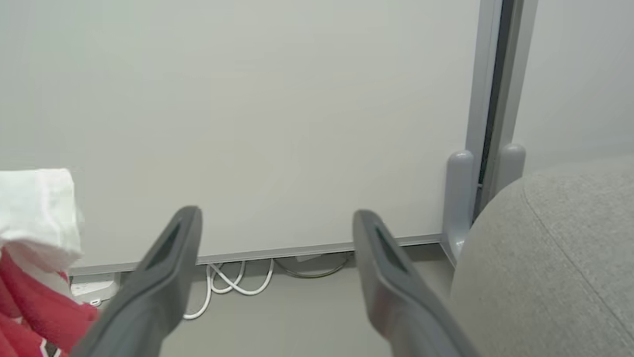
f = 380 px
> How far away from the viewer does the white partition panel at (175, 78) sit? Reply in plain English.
Close to 54.0 cm.
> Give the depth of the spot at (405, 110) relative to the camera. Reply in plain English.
Depth: 58.8 cm.
